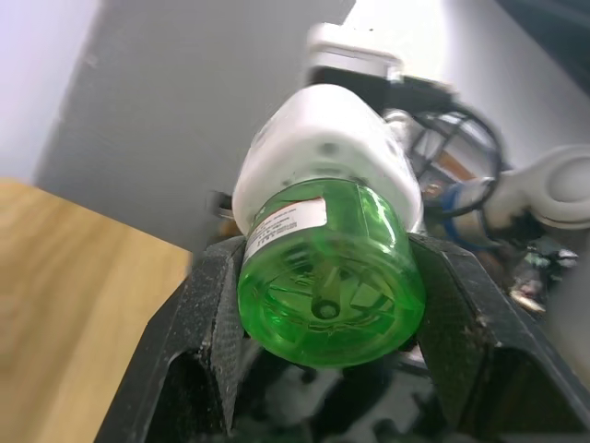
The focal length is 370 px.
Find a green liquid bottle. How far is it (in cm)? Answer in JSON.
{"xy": [330, 291], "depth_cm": 8.2}
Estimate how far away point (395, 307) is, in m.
0.08
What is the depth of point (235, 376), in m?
0.08
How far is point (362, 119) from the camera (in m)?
0.11
